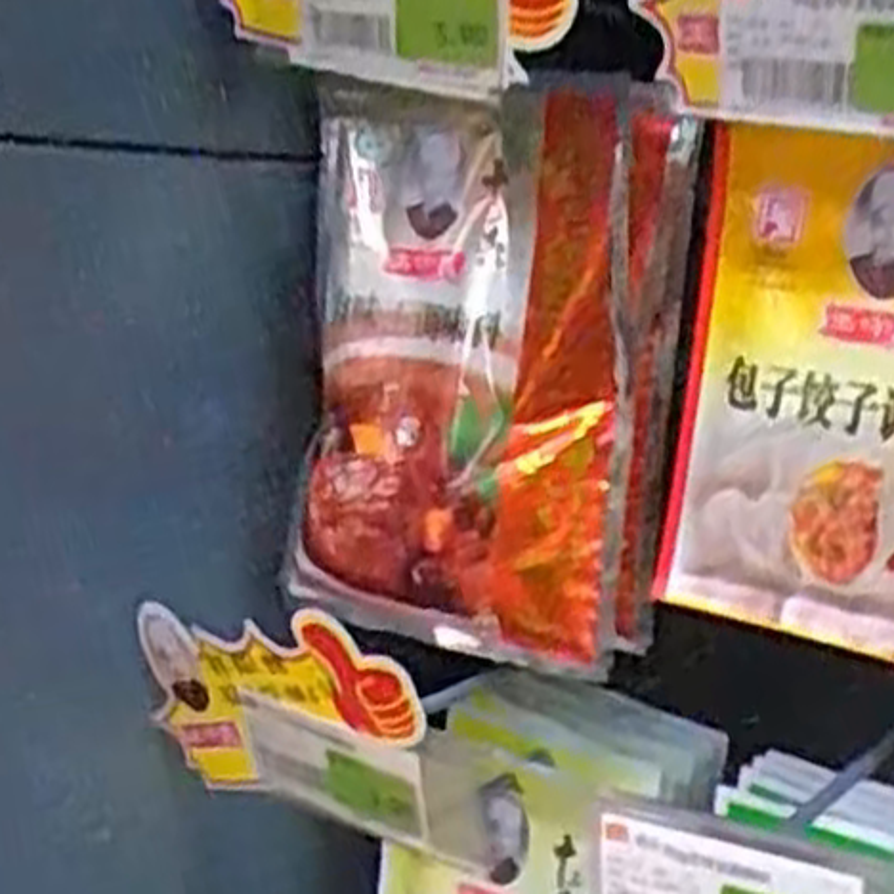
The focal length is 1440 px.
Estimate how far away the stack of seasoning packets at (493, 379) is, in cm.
51.5
